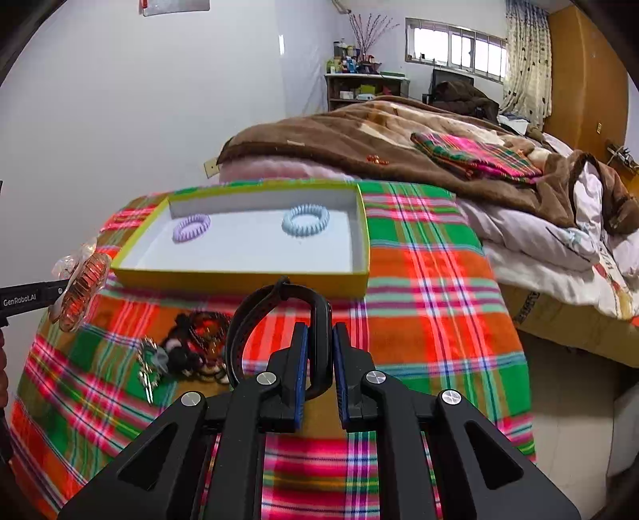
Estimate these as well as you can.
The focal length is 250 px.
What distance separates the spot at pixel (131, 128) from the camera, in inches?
Roughly 26.0 in from the viewpoint.
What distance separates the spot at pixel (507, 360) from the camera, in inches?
Roughly 5.8 in from the viewpoint.
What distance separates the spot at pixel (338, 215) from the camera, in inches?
Roughly 11.6 in from the viewpoint.
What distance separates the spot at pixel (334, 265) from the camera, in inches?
Roughly 9.2 in from the viewpoint.
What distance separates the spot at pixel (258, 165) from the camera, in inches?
Roughly 19.3 in from the viewpoint.
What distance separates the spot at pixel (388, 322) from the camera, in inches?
Roughly 7.3 in from the viewpoint.
